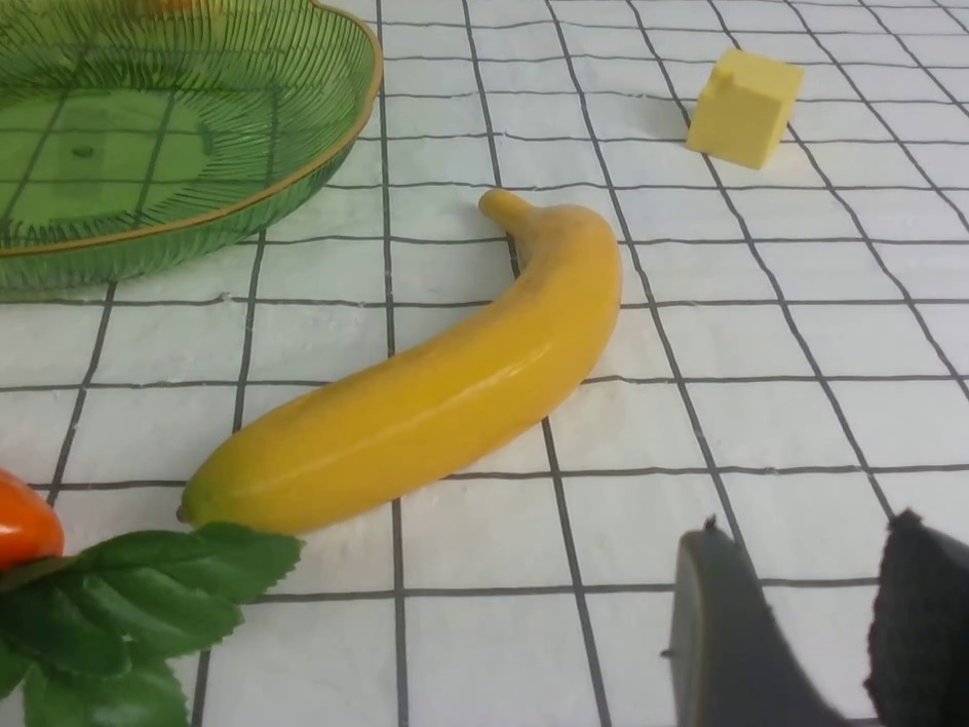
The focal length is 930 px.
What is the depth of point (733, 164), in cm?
41.6
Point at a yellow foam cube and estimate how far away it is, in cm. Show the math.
Location: (748, 93)
Endpoints: (728, 160), (761, 55)
Span in pixels = √((761 − 728)² + (160 − 55)²) = 110 px
True span ≈ 4.6 cm
Depth = focal length × true span / span in pixels = 930 × 4.6 / 110 = 38.9 cm
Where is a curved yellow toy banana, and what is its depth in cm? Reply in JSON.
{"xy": [392, 427], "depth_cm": 24.7}
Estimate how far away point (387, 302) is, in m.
0.337
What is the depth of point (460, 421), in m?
0.256
